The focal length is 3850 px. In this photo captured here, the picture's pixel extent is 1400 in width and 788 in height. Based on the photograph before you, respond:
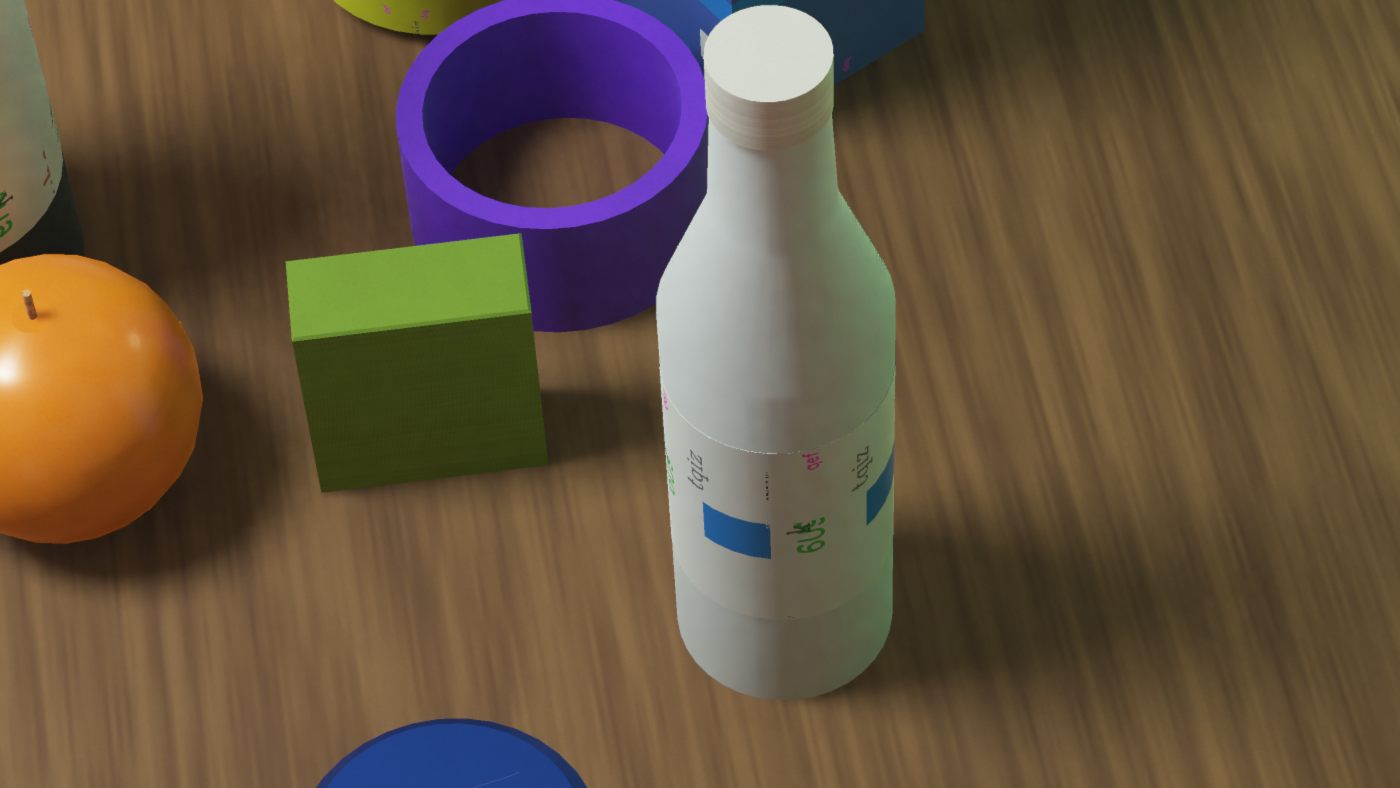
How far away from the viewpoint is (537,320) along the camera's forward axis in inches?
44.55

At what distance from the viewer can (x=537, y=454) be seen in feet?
3.611

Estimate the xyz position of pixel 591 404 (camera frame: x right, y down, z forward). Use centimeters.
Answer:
(-3.2, 0.3, 111.9)

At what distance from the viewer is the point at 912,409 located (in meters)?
1.114

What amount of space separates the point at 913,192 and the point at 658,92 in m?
0.083

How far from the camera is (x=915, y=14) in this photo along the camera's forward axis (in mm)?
1192

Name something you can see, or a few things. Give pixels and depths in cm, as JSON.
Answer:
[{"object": "box", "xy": [417, 362], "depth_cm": 106.0}]

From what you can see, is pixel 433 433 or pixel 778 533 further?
pixel 433 433

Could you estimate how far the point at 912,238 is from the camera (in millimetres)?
1152

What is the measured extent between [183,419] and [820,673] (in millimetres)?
190

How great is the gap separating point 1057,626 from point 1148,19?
22.9cm

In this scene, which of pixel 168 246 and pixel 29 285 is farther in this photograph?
pixel 168 246

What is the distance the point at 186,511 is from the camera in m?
1.101

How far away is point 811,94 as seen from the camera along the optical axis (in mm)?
884

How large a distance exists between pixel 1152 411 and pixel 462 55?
0.230 meters

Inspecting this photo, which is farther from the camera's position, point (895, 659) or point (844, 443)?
point (895, 659)

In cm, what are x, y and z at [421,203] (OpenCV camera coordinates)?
(-8.1, -5.5, 112.1)

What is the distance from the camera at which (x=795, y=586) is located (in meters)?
1.011
